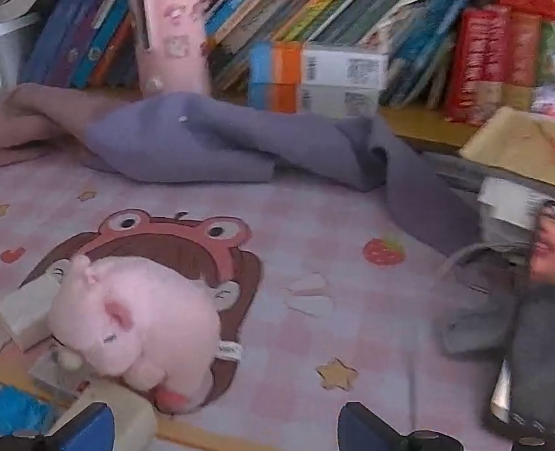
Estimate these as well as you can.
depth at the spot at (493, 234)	34 centimeters.
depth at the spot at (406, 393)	28 centimeters.
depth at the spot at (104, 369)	23 centimeters.
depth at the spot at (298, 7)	53 centimeters.
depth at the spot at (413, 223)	42 centimeters.
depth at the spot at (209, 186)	49 centimeters.
